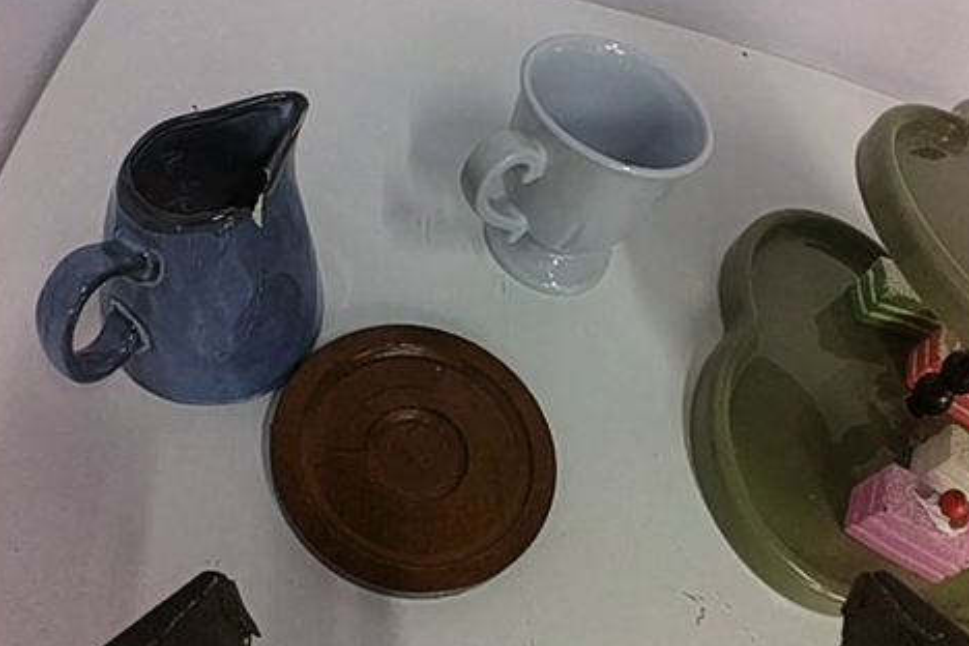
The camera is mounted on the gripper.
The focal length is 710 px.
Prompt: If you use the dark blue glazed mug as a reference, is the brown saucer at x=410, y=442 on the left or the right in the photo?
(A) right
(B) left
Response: A

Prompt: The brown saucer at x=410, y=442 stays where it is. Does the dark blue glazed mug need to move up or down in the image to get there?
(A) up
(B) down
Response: B

